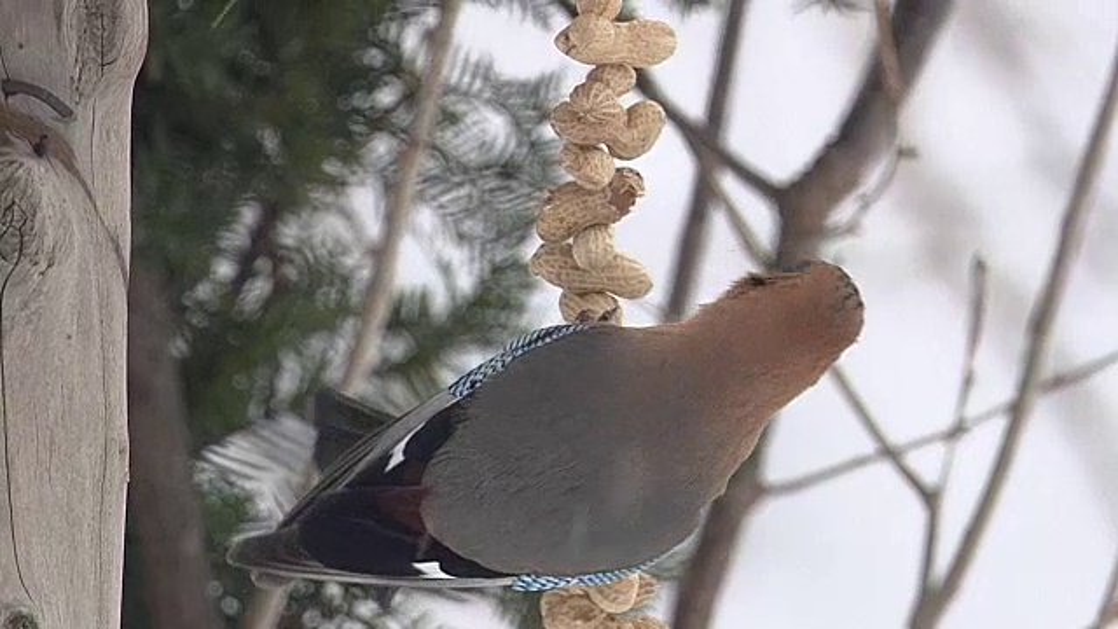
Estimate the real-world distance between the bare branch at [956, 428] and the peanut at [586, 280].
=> Approximately 270 mm.
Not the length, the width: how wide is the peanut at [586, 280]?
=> I'd estimate 15 mm.
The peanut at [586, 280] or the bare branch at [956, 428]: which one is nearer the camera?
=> Going with the peanut.
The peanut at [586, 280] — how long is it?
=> It's 39 mm long.
